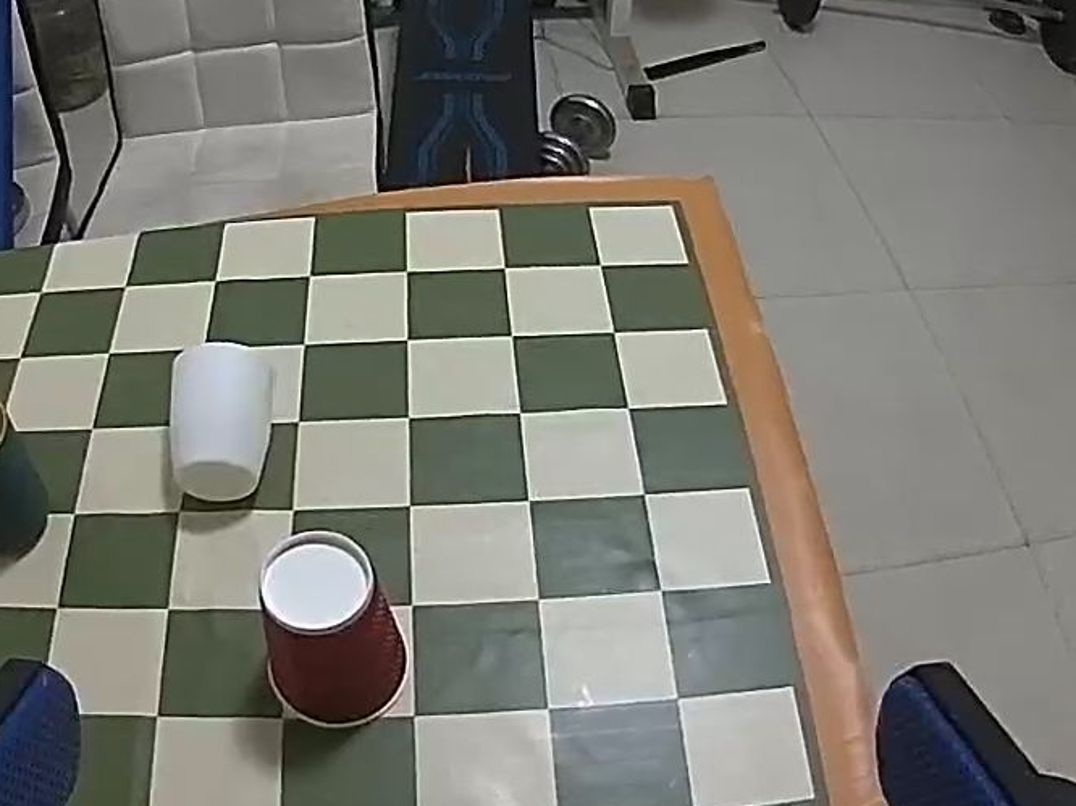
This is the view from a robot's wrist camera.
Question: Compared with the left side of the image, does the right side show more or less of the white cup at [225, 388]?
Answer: less

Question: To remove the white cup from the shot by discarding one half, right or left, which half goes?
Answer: left

